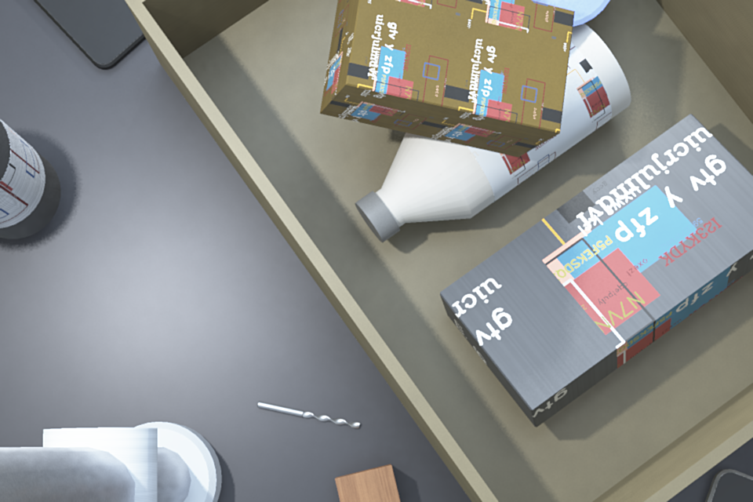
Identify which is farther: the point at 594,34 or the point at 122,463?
the point at 594,34

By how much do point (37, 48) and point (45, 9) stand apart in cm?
2.6

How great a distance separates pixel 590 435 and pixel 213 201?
0.931 feet

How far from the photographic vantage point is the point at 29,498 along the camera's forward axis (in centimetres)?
41.6

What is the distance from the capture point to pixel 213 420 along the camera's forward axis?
0.791 m

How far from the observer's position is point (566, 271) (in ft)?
2.482

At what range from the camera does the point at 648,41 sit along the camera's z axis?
2.715ft

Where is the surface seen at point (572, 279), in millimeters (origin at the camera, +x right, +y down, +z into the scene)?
(118, 17, 753)

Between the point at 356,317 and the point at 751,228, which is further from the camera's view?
the point at 751,228

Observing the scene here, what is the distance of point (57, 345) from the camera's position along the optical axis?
79.8 centimetres

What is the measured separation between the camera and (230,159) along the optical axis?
78.1 centimetres

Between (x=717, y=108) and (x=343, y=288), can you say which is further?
(x=717, y=108)

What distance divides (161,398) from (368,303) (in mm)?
144

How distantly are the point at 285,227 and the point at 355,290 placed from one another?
113mm

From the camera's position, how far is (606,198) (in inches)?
30.36

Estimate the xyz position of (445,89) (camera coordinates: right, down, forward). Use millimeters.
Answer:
(38, -88, 676)

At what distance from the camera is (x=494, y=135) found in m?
0.713
